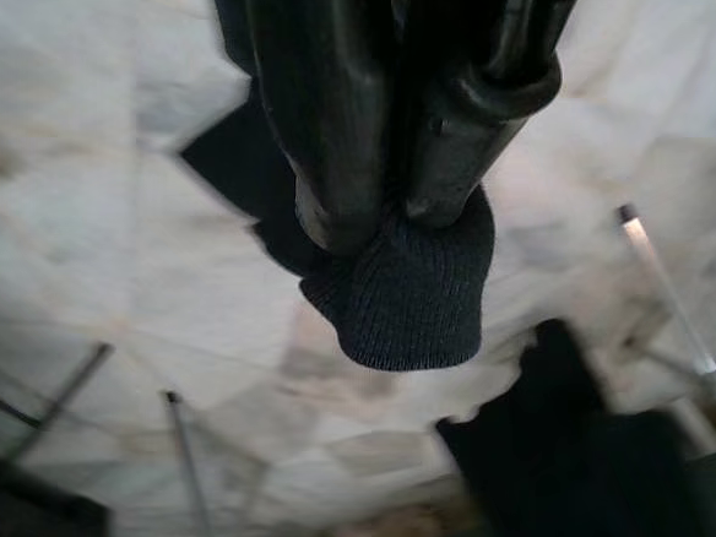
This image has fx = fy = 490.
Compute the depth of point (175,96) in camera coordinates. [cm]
The camera is 70.7 cm from point (175,96).

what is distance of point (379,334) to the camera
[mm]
Roughly 106 mm.

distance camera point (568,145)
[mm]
Maybe 838 mm.

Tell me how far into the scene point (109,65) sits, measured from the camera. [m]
Around 0.674 m.

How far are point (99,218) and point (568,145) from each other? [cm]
80.1 cm or so.

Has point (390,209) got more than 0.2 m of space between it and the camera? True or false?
False

